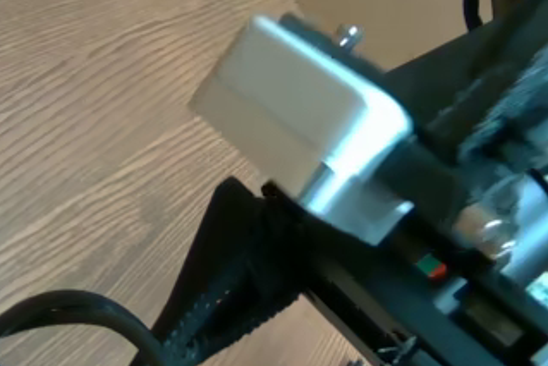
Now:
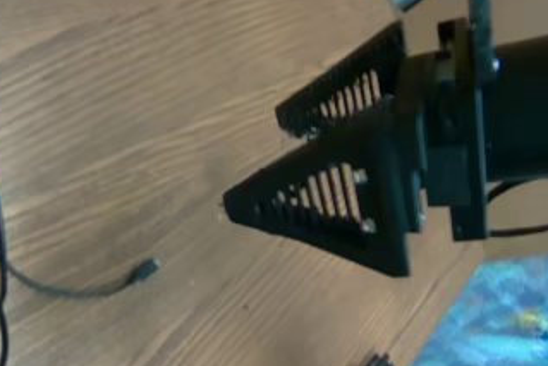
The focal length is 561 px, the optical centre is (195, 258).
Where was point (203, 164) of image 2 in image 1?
[140, 206]
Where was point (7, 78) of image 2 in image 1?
out of view
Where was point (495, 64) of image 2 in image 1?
moved
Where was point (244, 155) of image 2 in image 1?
[181, 190]
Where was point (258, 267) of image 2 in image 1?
hidden
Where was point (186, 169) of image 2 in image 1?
[123, 215]
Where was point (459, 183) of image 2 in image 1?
moved
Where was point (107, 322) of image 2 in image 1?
out of view
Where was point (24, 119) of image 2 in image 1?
out of view
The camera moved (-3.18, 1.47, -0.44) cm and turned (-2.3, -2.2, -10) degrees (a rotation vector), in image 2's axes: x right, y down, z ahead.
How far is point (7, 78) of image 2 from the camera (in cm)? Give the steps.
Match in image 1: out of view, so can't triangulate
Estimated depth ≈ 45.7 cm
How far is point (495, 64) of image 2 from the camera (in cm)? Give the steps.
Match in image 1: it moved, so can't triangulate
Estimated depth ≈ 21.4 cm
